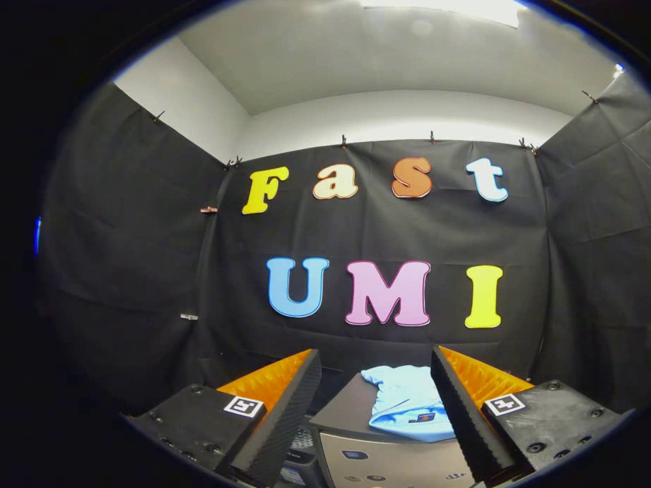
Q1. Is the spot at column 493, row 235 further away from the camera than the spot at column 238, row 207? Write 1 for yes and 0 for no.
A1. 0

Q2. Camera-to-spot at column 273, row 146 range?
A2. Approximately 77.0 in

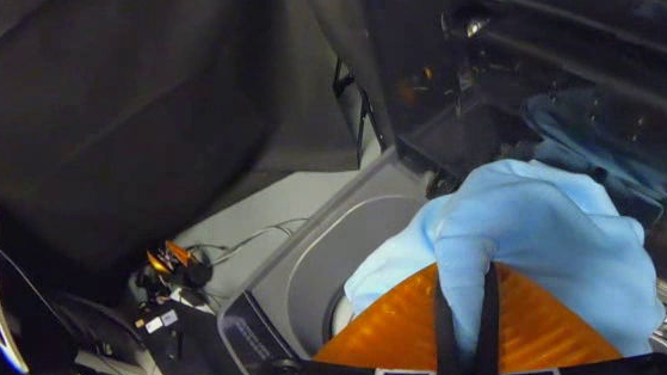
Q3. Is the spot at column 545, row 29 further away from the camera than the washing machine lid at column 653, row 84? Write 1 for yes and 0 for no.
A3. 1

Q4. Camera-to-spot at column 171, row 235 range?
A4. Approximately 48.5 in

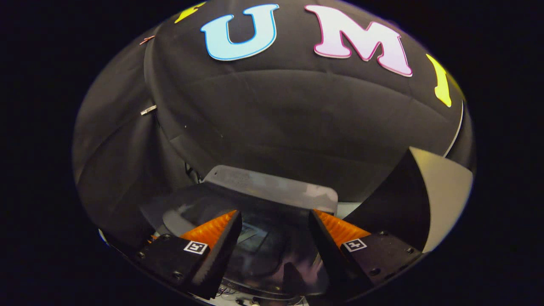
Q5. Is the spot at column 238, row 188 further away from the camera than the spot at column 361, row 124? Write 1 for yes and 0 for no.
A5. 0

Q6. Camera-to-spot at column 367, row 156 range?
A6. Approximately 19.1 in

